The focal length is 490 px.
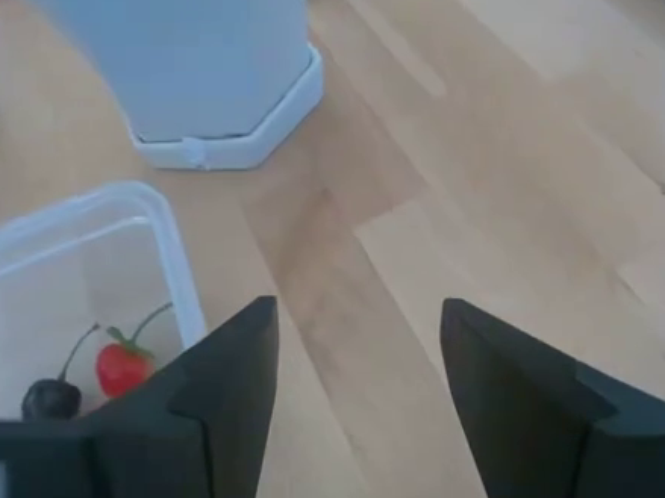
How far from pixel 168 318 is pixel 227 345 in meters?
0.178

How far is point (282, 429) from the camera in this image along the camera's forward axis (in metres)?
0.213

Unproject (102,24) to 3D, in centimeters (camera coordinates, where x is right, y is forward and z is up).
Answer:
(-9.1, 19.3, 8.9)

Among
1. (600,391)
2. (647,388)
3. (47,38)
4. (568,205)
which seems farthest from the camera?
(47,38)

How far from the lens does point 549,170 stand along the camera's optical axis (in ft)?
0.834

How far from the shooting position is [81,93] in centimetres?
33.8

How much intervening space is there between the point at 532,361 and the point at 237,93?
20.3 centimetres

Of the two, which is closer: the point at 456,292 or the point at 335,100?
the point at 456,292

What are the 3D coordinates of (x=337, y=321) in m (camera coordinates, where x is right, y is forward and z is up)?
(0.002, 0.233, -0.034)

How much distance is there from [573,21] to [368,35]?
0.123m

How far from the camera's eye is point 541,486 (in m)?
0.073

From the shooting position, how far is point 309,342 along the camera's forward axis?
230mm

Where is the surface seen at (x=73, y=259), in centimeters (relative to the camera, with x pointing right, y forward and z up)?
(-11.3, 21.4, -0.5)

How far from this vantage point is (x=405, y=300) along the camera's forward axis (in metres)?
0.233

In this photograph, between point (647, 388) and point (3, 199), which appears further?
point (3, 199)

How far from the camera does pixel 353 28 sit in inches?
12.86

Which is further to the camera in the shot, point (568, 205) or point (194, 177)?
point (194, 177)

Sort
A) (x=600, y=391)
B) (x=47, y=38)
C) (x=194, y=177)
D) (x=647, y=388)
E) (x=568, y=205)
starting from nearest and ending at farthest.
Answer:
(x=600, y=391) < (x=647, y=388) < (x=568, y=205) < (x=194, y=177) < (x=47, y=38)

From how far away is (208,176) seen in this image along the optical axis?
0.285 metres

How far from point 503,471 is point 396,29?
297mm

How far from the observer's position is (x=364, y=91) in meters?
0.298

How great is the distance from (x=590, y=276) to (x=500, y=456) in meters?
0.169

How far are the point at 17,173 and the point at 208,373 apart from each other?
310 mm
